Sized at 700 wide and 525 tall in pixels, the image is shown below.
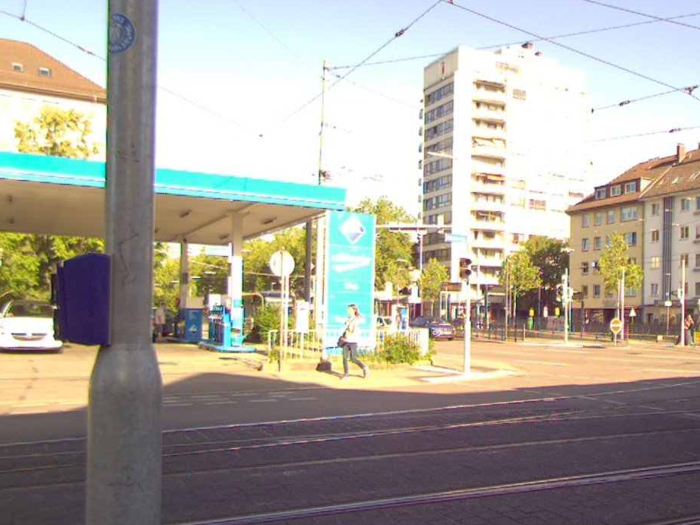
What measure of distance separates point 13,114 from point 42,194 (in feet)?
105

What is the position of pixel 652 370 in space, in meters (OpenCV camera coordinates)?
(7.45, 2.55, 17.53)

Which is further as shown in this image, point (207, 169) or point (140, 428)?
point (207, 169)

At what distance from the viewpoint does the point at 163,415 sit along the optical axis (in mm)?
9906

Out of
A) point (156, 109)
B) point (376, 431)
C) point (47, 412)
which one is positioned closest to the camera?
point (156, 109)

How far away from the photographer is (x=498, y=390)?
13029mm

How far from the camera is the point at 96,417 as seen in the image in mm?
9809

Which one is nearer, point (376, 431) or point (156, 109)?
point (156, 109)

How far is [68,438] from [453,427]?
4.07 meters

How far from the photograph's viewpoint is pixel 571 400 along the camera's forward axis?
36.4ft

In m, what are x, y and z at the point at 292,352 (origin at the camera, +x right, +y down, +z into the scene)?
(-1.34, 2.11, 18.43)

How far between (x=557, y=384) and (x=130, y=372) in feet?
29.0

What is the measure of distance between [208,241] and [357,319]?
27831 millimetres

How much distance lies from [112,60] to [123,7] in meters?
0.26

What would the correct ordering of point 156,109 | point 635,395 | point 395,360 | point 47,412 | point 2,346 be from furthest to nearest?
point 2,346, point 395,360, point 635,395, point 47,412, point 156,109

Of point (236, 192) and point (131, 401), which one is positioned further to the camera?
point (236, 192)

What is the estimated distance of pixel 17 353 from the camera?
19.8 meters

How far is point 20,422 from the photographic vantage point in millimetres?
9341

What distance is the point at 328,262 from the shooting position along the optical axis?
786 inches

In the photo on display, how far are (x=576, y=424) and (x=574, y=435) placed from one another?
2.63 ft

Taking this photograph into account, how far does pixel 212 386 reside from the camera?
48.2 ft

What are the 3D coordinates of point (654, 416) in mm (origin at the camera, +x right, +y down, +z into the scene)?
(4000, 1948, 9334)

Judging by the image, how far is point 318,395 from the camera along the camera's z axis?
40.4 feet
